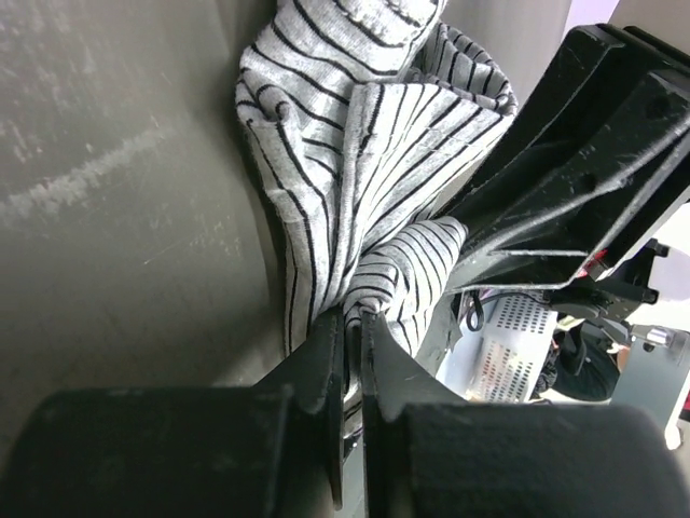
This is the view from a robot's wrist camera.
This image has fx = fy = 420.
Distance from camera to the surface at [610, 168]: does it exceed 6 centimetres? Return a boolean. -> True
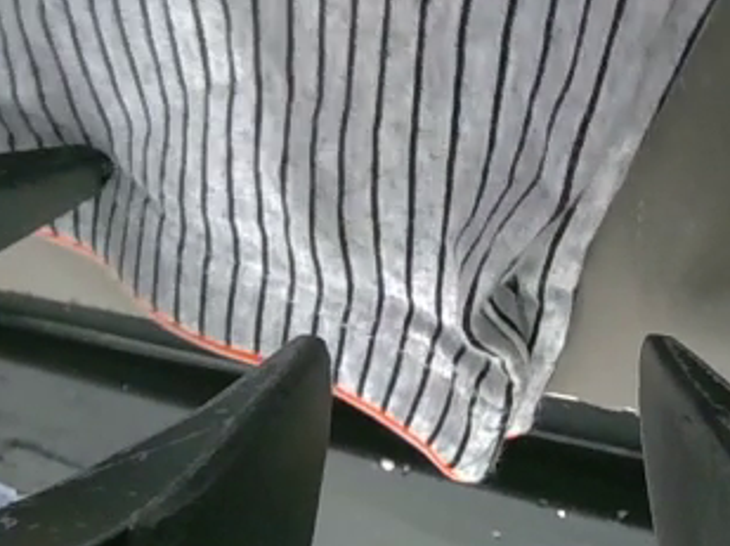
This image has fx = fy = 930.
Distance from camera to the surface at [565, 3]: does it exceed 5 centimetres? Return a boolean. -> True
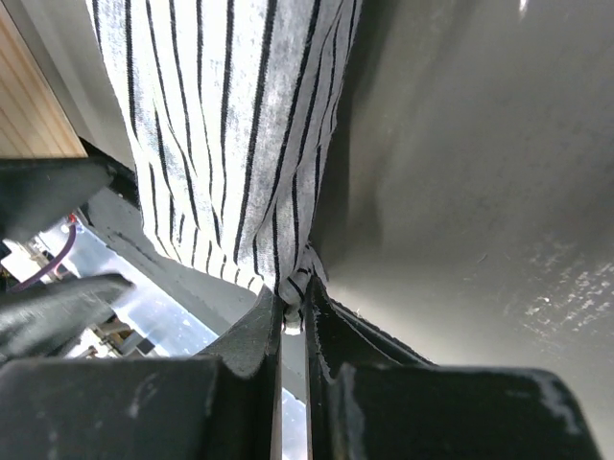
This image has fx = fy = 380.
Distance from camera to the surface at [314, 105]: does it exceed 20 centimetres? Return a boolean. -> False
